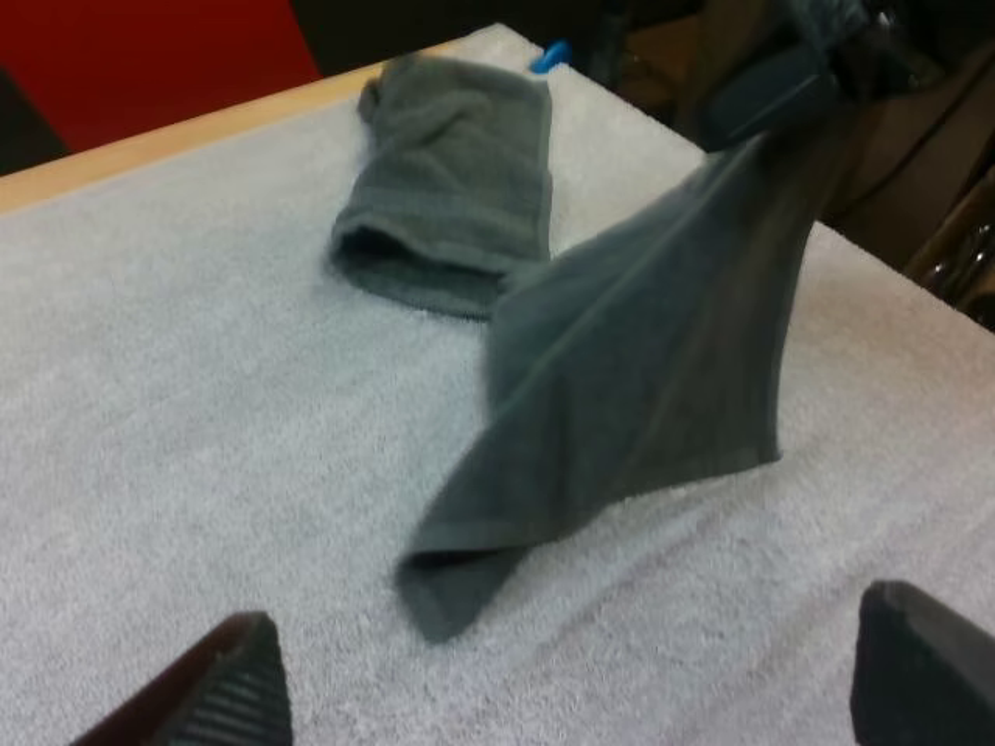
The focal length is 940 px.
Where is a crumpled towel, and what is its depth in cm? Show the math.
Position in the image: (450, 179)
Opposite edges: (363, 169), (550, 207)
Size in pixels = sqrt((550 - 363)^2 + (207 - 169)^2) = 191 px
Physical size: about 13.1 cm
Depth = focal length * physical size / size in pixels = 940 * 13.1 / 191 = 64.5 cm
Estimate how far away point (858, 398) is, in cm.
57.3
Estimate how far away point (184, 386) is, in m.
0.51
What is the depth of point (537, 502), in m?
0.47
